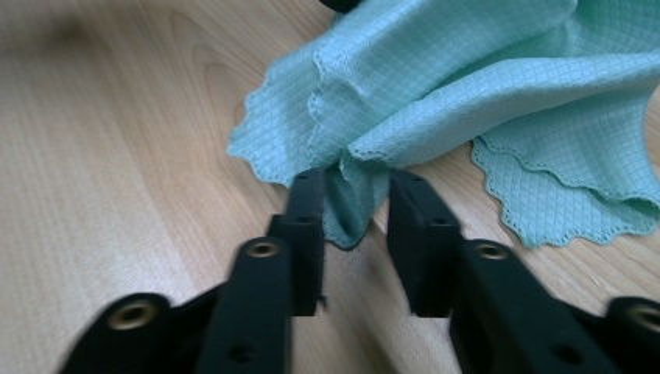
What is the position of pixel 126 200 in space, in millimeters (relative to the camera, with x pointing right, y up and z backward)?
(-73, -5, -121)

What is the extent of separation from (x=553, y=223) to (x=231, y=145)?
0.119 metres

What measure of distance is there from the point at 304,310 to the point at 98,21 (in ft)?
0.604

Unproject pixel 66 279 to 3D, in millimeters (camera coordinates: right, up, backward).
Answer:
(-84, -30, -107)

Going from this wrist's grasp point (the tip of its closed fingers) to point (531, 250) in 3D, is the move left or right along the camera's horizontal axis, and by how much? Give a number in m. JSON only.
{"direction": "right", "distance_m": 0.058}

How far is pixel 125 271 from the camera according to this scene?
10.8 cm

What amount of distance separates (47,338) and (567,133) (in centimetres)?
18.7

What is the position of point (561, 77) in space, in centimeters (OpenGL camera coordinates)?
(6.1, 2.9, -8.8)

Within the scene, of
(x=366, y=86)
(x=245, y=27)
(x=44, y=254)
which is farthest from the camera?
(x=245, y=27)

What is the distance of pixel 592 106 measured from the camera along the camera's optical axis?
0.115m

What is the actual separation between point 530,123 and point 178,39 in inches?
6.33

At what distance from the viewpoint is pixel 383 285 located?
106 millimetres

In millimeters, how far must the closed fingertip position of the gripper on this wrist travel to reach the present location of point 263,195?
33

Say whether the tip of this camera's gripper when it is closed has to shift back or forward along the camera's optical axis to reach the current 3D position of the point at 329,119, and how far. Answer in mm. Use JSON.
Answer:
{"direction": "back", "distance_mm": 21}

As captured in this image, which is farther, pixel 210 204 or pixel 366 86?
pixel 210 204

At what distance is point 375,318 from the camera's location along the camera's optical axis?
10.1 centimetres

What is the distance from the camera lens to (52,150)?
0.430 feet

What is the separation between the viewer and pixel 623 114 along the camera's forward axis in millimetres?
112

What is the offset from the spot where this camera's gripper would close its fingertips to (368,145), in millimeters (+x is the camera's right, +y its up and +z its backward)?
(1, 17, 22)

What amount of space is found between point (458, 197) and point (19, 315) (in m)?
0.146

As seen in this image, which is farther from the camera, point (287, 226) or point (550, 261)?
point (550, 261)

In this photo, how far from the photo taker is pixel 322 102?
0.090m

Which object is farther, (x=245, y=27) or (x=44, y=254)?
(x=245, y=27)

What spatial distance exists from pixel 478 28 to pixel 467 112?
0.024 meters

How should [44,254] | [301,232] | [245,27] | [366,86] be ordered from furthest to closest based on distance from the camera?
1. [245,27]
2. [44,254]
3. [366,86]
4. [301,232]

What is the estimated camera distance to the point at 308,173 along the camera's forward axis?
0.089m

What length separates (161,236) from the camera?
114mm
